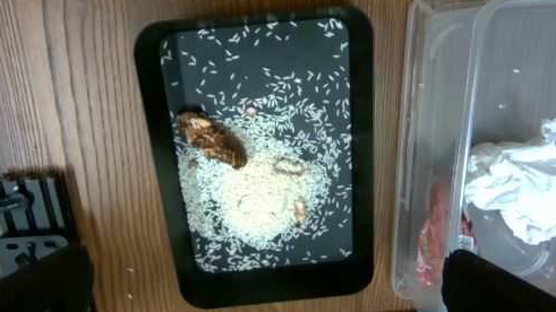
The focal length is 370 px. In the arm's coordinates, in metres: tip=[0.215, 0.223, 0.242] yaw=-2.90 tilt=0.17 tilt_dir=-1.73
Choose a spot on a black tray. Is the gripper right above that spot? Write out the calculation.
Black tray: pixel (340, 275)
Going straight down, the gripper lands at: (251, 91)
Gap right in the picture: about 0.094 m
Gap up in the picture: about -0.200 m
Picture right, in the arm's axes = (cos(yaw), sin(yaw)) = (cos(-2.90), sin(-2.90)) = (-0.971, -0.239)
Picture up, in the arm's axes = (-sin(yaw), cos(yaw)) = (0.239, -0.971)
Move = gap right * picture right + gap up * picture up = 0.094 * (-0.971, -0.239) + (-0.200) * (0.239, -0.971) = (-0.139, 0.172) m
Target = tip + move = (0.215, 0.223) + (-0.139, 0.172) = (0.076, 0.395) m
Distance to move = sqrt((-0.139)^2 + 0.172^2) = 0.221 m
Lined up (within 0.02 m)? 0.221 >= 0.02, so no
